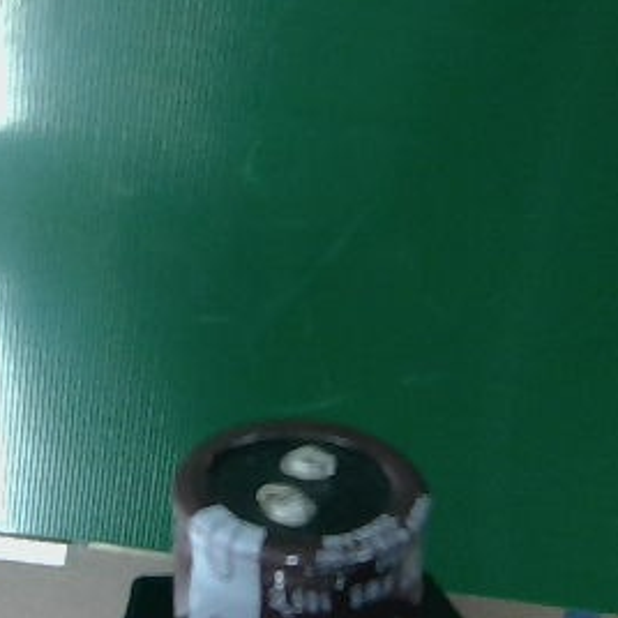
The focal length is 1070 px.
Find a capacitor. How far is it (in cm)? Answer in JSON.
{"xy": [300, 517], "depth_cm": 12.0}
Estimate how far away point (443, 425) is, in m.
0.200
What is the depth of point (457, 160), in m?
0.186
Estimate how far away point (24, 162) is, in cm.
18.9
